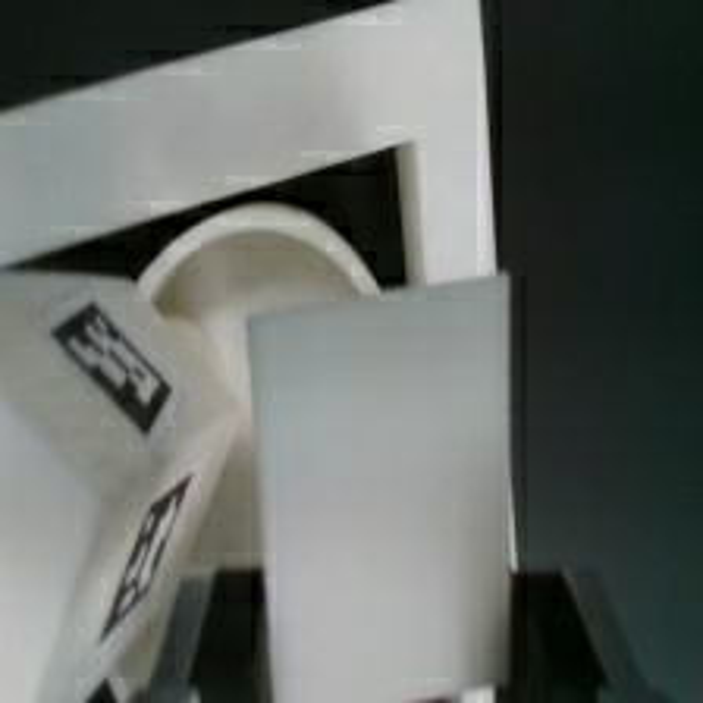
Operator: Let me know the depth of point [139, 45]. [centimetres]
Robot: 15.5
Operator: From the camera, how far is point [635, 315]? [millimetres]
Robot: 184
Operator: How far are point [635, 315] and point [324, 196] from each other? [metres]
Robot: 0.117
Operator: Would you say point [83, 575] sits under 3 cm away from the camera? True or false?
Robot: False
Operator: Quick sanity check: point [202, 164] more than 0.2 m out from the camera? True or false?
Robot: False
